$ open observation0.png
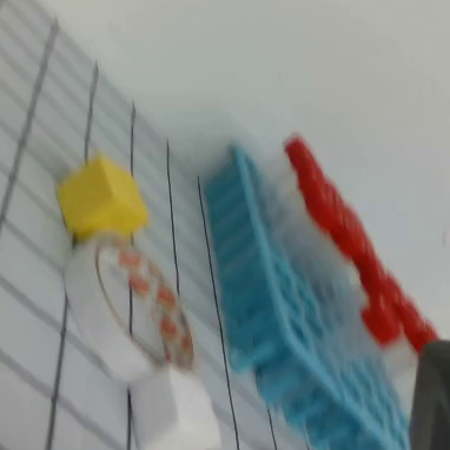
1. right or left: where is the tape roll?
left
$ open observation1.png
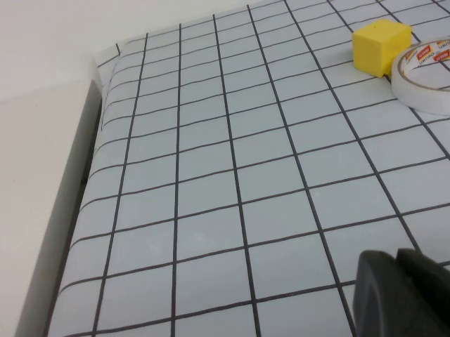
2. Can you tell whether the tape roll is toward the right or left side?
right
